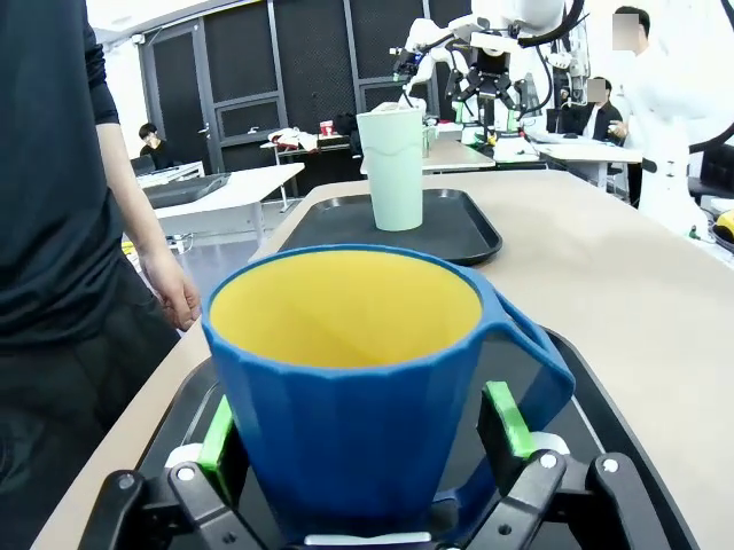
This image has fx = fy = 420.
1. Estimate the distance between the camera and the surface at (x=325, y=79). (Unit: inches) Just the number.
170.9
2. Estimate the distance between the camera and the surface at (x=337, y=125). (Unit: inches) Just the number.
155.3
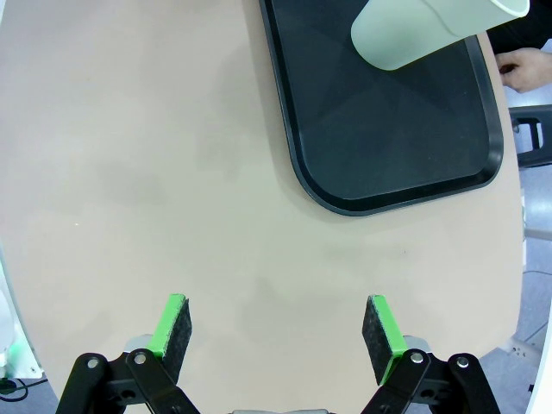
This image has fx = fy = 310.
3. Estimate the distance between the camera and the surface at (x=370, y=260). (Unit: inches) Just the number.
11.4
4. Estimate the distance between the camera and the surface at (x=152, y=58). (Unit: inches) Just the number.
9.4
